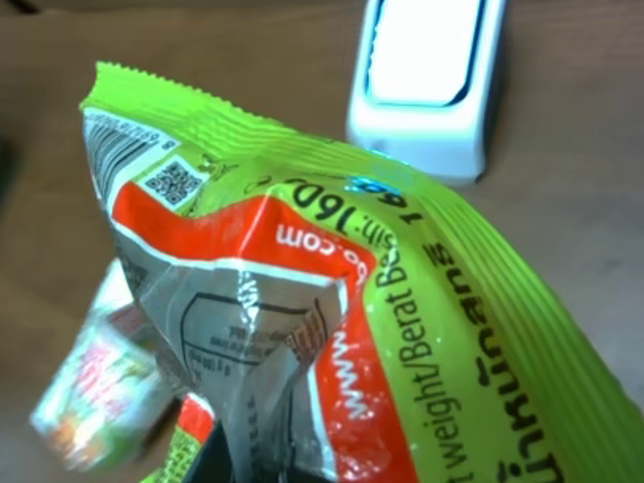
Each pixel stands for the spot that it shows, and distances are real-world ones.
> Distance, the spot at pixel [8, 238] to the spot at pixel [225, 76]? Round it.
roughly 34 centimetres
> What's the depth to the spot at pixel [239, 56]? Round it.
roughly 53 centimetres
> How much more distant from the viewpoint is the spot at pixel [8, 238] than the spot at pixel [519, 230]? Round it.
roughly 23 centimetres
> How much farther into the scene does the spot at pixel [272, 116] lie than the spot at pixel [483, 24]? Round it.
roughly 15 centimetres
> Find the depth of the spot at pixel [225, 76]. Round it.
roughly 53 centimetres
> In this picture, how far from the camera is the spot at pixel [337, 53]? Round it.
roughly 48 centimetres
